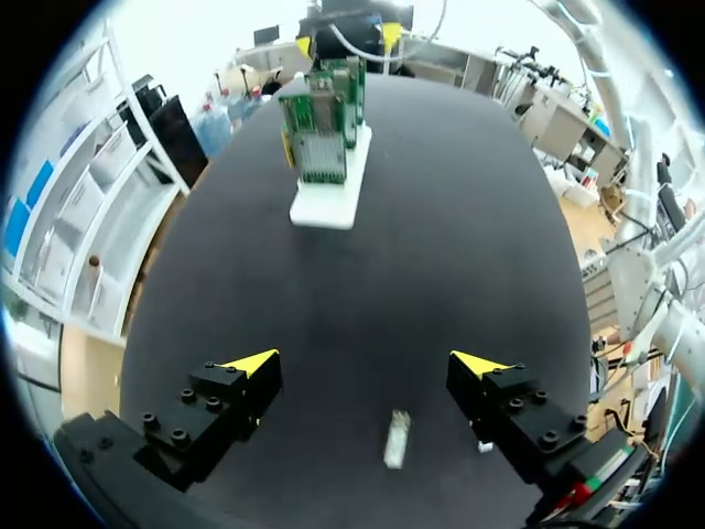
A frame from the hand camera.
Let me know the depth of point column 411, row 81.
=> Approximately 54 cm
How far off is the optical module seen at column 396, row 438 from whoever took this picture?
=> Approximately 17 cm
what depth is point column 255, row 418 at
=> Approximately 7 cm
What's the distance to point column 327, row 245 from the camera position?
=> Approximately 26 cm
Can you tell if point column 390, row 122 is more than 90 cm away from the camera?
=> No
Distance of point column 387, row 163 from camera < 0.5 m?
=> Yes
